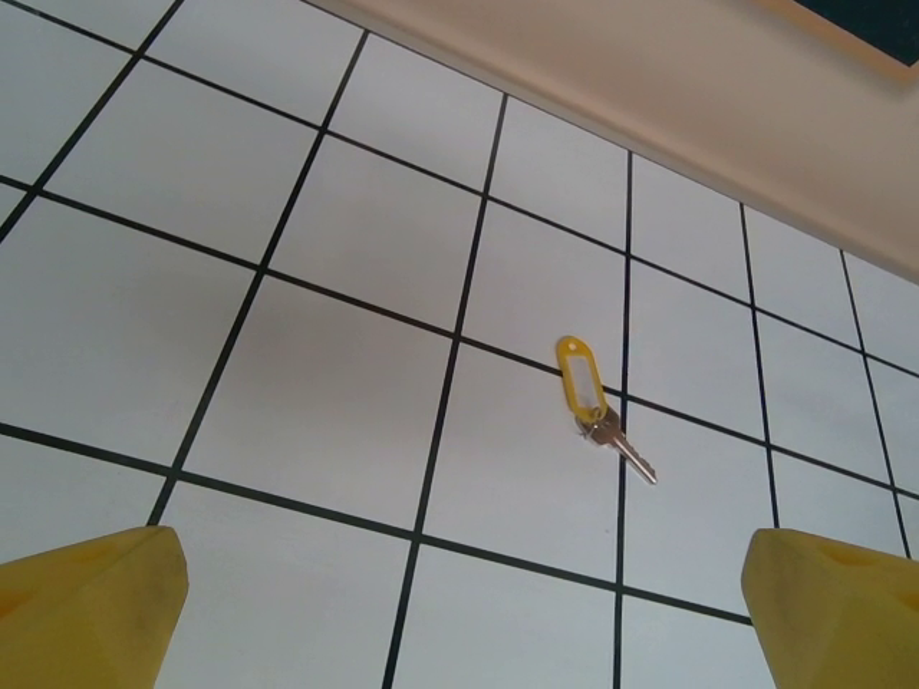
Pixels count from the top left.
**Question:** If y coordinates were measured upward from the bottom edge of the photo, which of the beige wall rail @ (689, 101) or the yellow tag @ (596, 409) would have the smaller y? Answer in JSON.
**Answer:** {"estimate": "the yellow tag"}

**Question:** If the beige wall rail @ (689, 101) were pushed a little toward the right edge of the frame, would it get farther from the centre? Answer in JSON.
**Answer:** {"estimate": "yes"}

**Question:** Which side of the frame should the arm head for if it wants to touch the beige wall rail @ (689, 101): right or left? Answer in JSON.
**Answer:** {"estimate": "right"}

